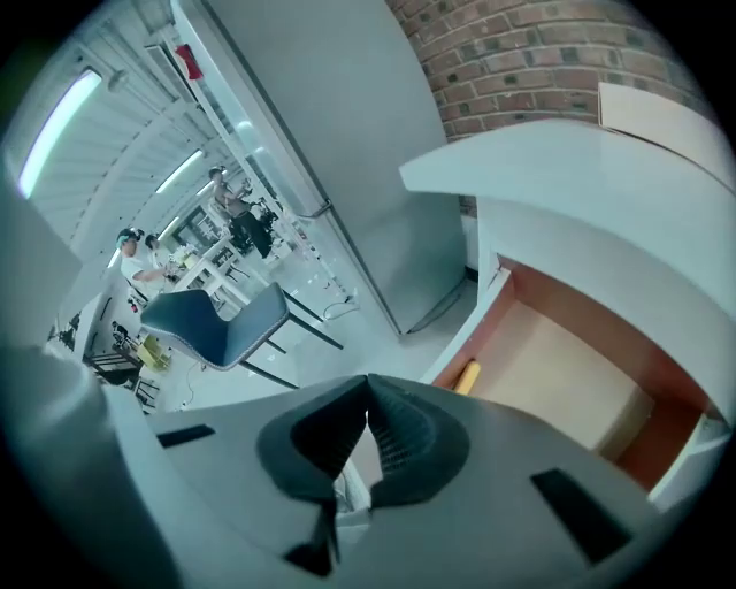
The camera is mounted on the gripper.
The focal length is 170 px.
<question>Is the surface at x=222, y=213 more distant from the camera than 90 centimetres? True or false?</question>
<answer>true</answer>
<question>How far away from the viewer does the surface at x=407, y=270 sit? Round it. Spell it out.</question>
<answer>sixty-four centimetres</answer>
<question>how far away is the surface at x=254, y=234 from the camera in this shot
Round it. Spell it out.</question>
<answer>two hundred fifty-six centimetres</answer>
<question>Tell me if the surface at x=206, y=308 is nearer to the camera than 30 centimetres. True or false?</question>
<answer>false</answer>
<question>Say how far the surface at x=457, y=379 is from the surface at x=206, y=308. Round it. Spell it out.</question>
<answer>one hundred thirteen centimetres</answer>
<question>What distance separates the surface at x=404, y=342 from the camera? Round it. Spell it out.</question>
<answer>eighty-five centimetres</answer>
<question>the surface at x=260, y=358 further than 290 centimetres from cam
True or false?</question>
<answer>false</answer>
